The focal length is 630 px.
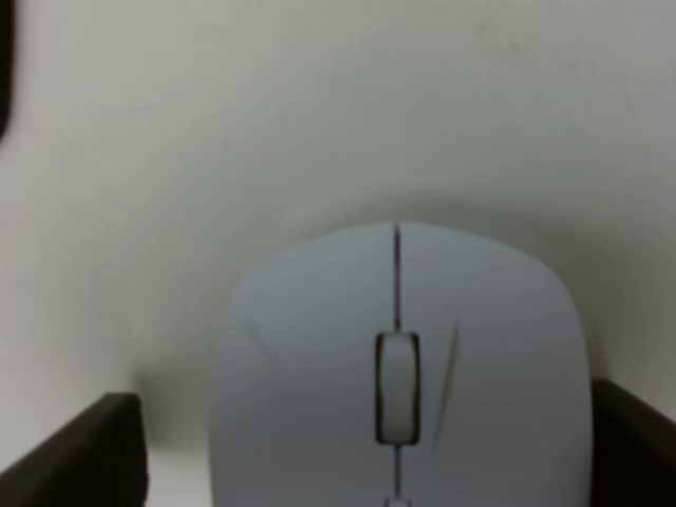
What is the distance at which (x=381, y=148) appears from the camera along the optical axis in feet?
0.331

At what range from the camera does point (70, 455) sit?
0.100 meters

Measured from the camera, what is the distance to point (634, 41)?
0.092 metres

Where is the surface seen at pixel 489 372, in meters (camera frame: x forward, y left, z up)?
(0.097, -0.023, -0.017)

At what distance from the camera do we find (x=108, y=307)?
4.56 inches

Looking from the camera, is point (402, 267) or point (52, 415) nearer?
point (402, 267)

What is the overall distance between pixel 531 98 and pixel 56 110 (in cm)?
7.3

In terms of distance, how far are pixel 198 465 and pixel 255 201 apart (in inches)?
2.33

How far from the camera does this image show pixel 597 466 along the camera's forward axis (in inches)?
4.49

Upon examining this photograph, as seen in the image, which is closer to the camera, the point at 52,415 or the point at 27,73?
the point at 27,73

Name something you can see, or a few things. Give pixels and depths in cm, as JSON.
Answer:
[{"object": "mouse", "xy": [400, 370], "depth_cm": 9.7}]

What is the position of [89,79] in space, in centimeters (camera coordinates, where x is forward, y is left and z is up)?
(9.8, 3.8, 2.7)

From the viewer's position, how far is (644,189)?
10.1cm

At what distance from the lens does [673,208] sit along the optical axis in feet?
0.336

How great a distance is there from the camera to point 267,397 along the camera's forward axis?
9.8cm

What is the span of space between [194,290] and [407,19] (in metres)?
0.058

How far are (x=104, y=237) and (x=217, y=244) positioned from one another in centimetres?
1.9
